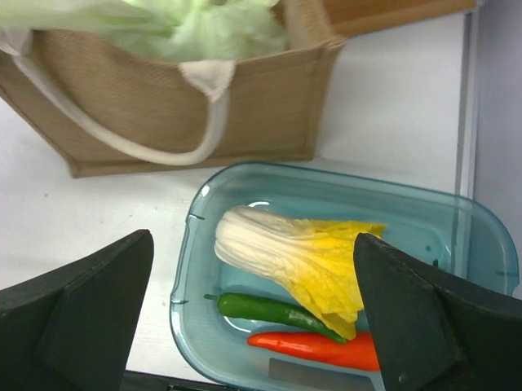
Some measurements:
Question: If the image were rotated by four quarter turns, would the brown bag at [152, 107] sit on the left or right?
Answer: left

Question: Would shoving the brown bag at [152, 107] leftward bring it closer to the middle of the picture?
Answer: no

